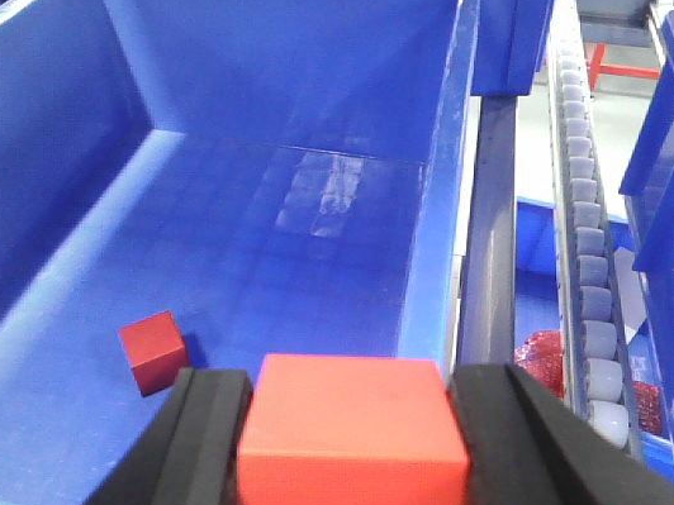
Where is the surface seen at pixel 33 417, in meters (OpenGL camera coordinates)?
(-0.196, -0.107, -0.414)

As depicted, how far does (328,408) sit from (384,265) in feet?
1.365

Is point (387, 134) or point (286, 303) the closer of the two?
point (286, 303)

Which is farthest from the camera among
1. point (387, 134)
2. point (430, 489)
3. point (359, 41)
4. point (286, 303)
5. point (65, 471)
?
point (387, 134)

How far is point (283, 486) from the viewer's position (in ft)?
0.293

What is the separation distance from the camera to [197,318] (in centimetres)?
47.3

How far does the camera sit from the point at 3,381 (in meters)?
0.434

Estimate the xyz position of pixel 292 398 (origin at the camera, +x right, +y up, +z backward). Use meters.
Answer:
(-0.007, -0.023, -0.100)

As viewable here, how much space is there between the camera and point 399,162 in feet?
1.990

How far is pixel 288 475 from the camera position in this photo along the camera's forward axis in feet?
0.291

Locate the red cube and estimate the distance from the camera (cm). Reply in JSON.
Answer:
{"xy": [350, 442], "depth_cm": 9.0}

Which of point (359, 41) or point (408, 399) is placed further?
point (359, 41)

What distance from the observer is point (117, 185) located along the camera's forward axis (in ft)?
1.923

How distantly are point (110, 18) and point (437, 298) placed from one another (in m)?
0.461

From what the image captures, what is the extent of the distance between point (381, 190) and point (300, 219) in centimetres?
8.3

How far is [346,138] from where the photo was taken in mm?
607

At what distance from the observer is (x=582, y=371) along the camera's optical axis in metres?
0.468

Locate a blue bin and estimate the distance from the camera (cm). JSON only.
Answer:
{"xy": [57, 160], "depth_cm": 53.9}

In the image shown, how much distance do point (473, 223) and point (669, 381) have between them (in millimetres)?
190
